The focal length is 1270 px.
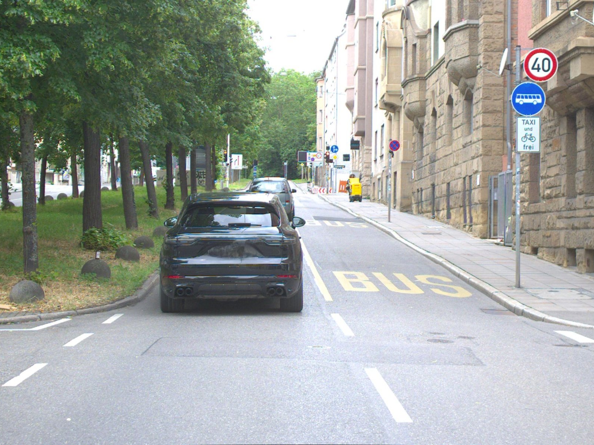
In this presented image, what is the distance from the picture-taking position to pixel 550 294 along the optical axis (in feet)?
70.8

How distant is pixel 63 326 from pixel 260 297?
255 cm

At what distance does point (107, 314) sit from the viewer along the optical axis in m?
17.6

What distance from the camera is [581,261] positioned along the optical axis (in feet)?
87.0

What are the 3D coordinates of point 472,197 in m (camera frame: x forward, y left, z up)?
(41.03, -5.65, 0.82)

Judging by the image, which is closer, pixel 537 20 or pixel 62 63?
pixel 62 63

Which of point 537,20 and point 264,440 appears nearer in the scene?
point 264,440

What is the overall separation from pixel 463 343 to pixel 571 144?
13.1 m

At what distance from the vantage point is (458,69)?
40414 mm

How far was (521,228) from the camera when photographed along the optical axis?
1336 inches

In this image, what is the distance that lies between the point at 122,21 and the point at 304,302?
575cm

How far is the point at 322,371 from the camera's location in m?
11.7

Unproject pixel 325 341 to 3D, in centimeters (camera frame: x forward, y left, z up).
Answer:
(1420, -32, -132)

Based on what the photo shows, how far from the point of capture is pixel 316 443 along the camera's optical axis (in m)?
8.15

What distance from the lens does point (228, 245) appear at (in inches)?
646

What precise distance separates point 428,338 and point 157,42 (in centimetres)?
664

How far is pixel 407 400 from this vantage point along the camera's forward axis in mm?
10227

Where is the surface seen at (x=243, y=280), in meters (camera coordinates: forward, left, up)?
(16.48, 0.70, -0.75)

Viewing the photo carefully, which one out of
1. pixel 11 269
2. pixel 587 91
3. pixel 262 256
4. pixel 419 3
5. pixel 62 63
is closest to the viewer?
pixel 262 256

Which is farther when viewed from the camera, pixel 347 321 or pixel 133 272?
pixel 133 272

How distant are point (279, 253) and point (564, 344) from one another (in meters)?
3.77

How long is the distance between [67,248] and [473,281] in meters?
8.19

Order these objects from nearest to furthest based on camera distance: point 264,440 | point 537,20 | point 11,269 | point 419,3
point 264,440, point 11,269, point 537,20, point 419,3
